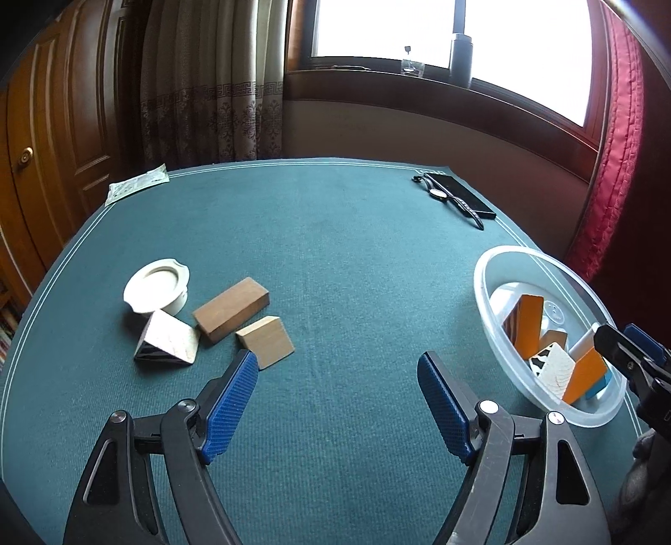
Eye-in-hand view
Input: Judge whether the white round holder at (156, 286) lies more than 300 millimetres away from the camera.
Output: no
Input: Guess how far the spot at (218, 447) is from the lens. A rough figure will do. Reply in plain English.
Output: Measured from the camera, the spot at (218, 447) is 64 millimetres away.
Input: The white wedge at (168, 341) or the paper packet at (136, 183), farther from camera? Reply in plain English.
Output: Of the pair the white wedge at (168, 341) and the paper packet at (136, 183), the one farther out is the paper packet.
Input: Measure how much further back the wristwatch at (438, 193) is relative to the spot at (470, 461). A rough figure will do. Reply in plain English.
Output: The range offset of the wristwatch at (438, 193) beyond the spot at (470, 461) is 349 millimetres.
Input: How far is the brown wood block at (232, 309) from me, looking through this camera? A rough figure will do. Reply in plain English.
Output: The depth at the brown wood block at (232, 309) is 182 millimetres.
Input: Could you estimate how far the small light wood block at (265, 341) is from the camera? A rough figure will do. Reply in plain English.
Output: The photo places the small light wood block at (265, 341) at a depth of 168 millimetres.
